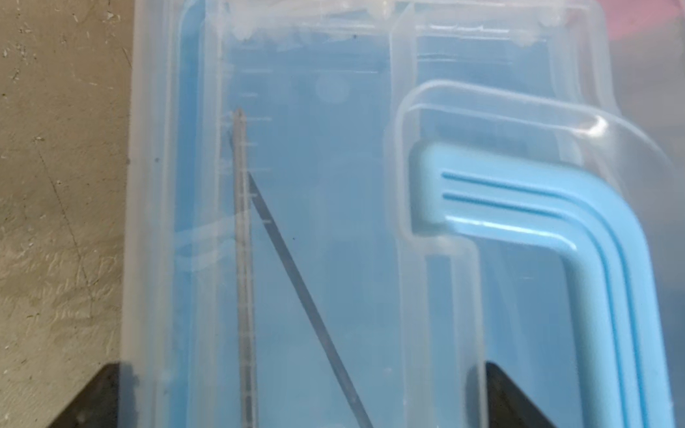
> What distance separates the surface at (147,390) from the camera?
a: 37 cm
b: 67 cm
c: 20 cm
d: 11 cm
c
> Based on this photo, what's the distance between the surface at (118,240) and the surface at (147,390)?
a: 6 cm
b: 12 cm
a
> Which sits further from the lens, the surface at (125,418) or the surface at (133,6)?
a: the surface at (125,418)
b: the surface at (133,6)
b
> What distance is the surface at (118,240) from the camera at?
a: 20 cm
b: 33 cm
a
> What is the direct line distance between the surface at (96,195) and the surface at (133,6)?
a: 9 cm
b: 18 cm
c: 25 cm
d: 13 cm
a
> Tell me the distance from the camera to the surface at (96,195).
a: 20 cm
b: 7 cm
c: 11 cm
a
